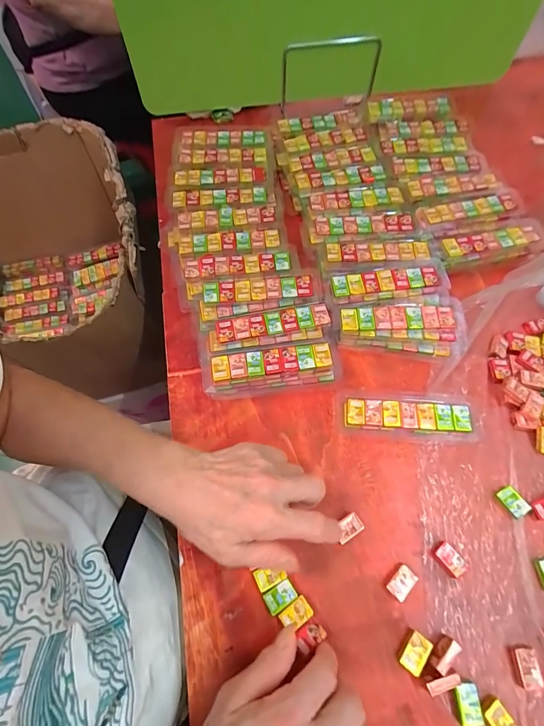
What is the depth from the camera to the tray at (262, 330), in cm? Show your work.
Edges: (208, 336), (330, 318)
Actual size parallel to the image plane: about 13.4 cm
Size in the image = sqrt((330 - 208)^2 + (336 - 318)^2) = 123 px
Focal length: about 360 px
Depth = focal length * actual size / size in the image = 360 * 13.4 / 123 = 39.2 cm
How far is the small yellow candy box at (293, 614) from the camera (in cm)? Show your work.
Edges: (282, 626), (308, 602)
Actual size parallel to the image plane: about 2.8 cm
Size in the image = sqrt((308 - 282)^2 + (626 - 602)^2) = 35 px
Depth = focal length * actual size / size in the image = 360 * 2.8 / 35 = 28.8 cm
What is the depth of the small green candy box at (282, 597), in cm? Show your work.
Edges: (266, 607), (294, 587)
Actual size parallel to the image plane: about 2.8 cm
Size in the image = sqrt((294 - 266)^2 + (607 - 587)^2) = 34 px
Depth = focal length * actual size / size in the image = 360 * 2.8 / 34 = 29.6 cm
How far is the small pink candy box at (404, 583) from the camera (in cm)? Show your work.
Edges: (410, 569), (392, 596)
Actual size parallel to the image plane: about 2.7 cm
Size in the image = sqrt((410 - 392)^2 + (596 - 569)^2) = 32 px
Depth = focal length * actual size / size in the image = 360 * 2.7 / 32 = 30.4 cm
